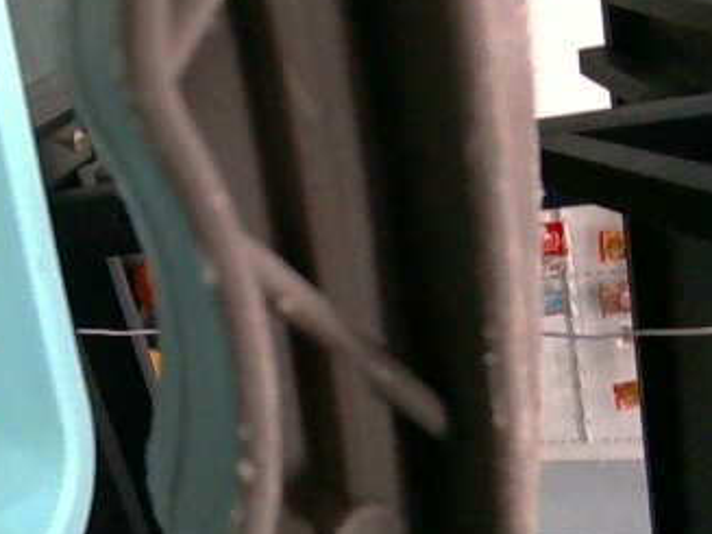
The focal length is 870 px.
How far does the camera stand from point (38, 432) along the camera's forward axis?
24.3 cm

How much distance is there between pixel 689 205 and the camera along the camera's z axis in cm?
48.6

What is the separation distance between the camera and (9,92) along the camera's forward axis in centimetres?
21.8

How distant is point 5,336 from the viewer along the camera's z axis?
0.778 ft

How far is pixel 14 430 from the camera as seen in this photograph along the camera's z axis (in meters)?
0.245

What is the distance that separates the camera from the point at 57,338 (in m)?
0.238

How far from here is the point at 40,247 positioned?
0.754 feet

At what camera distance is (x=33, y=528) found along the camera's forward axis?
221 millimetres

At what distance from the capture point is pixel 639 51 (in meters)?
0.941
